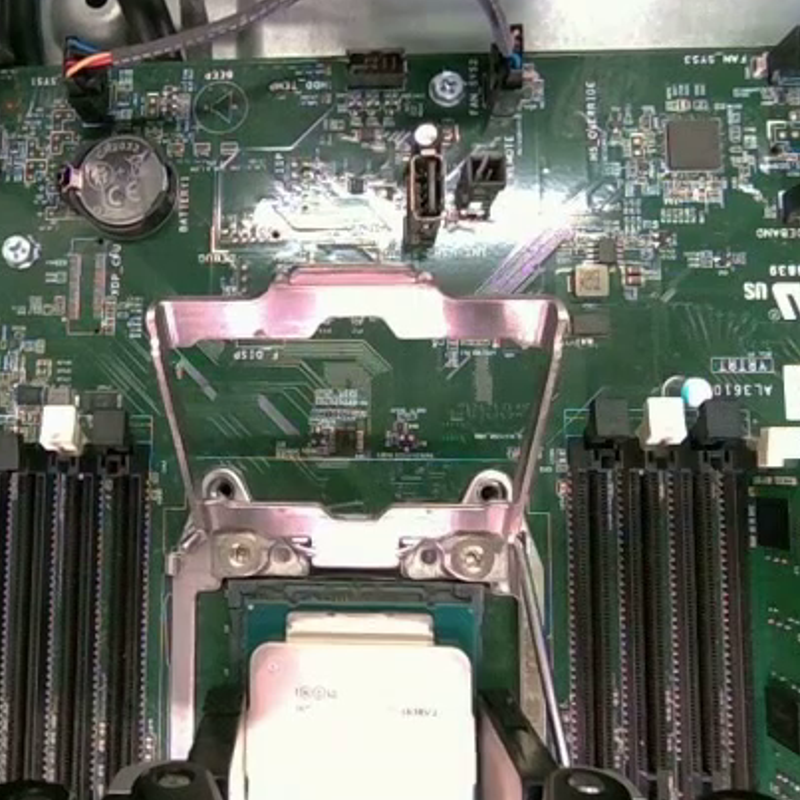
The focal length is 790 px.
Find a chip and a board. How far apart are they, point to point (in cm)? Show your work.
Chip: at (693, 141), depth ≈ 16.7 cm
Board: at (354, 419), depth ≈ 16.6 cm
Gap in the image plane ≈ 9.4 cm
Depth gap = 16.7 − 16.6 = 0.1 cm
Total distance = √(gap in the image plane² + depth gap²) = √(9.4² + 0.1²) = 9.4 cm
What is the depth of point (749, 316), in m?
0.16
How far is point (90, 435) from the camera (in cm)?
15.6
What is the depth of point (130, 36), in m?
0.19
